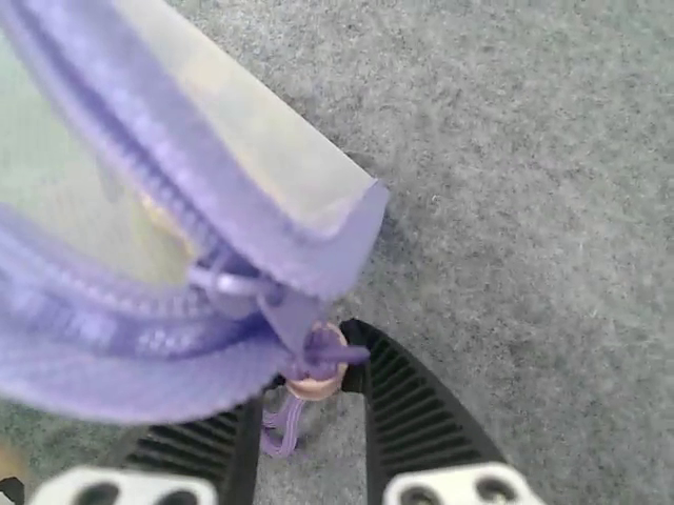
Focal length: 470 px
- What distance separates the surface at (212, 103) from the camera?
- 10.3 in.
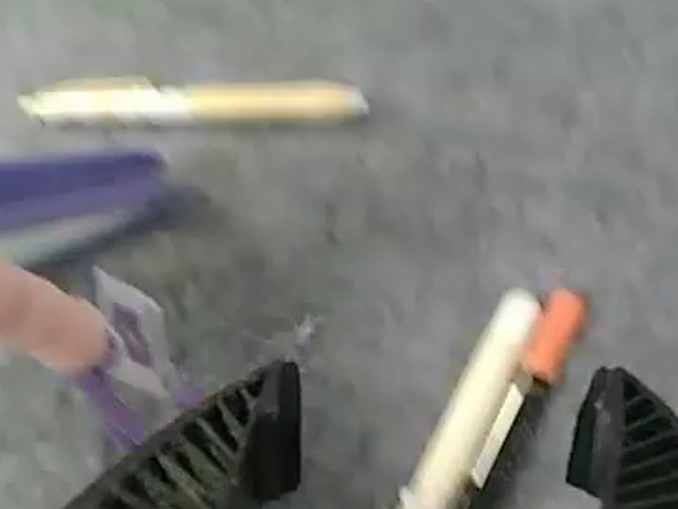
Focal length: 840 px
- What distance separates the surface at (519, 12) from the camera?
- 11.5 in.
